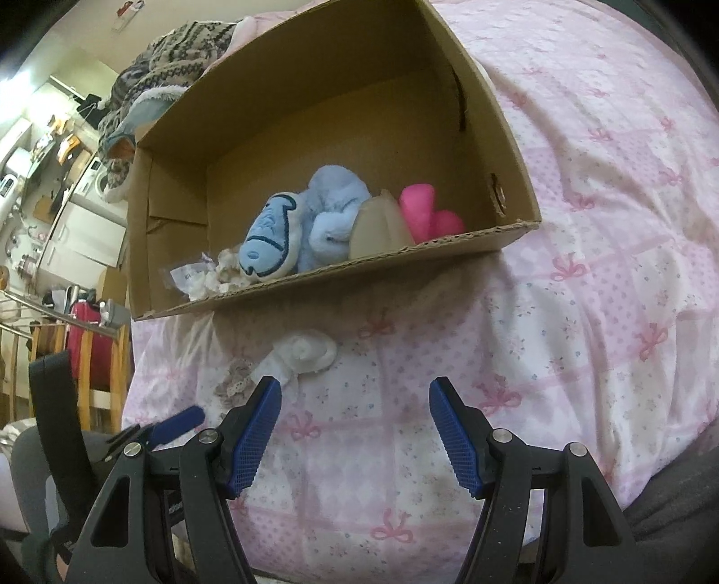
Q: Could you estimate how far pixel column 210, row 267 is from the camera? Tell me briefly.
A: About 25.0 cm from the camera.
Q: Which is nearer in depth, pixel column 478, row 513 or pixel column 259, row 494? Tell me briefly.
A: pixel column 478, row 513
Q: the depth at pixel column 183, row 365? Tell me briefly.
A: 24.9 cm or so.
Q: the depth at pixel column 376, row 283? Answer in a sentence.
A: I'd say 18.7 cm.
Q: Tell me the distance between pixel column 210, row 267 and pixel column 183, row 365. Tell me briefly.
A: approx 10.8 cm
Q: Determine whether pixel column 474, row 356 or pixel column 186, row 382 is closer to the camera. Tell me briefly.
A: Pixel column 474, row 356, by the look of it.
